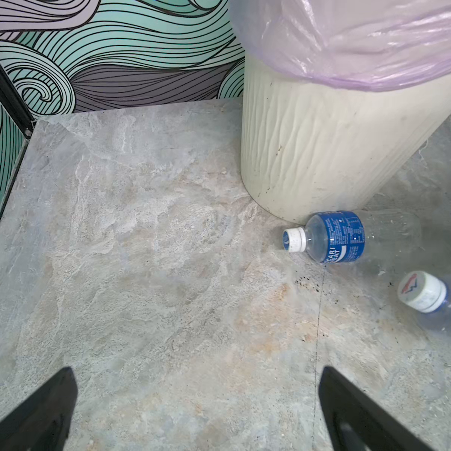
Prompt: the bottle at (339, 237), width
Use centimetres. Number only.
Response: 5.9

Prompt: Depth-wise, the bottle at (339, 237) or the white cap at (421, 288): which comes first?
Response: white cap

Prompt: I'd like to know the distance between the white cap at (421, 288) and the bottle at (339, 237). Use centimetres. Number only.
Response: 10.3

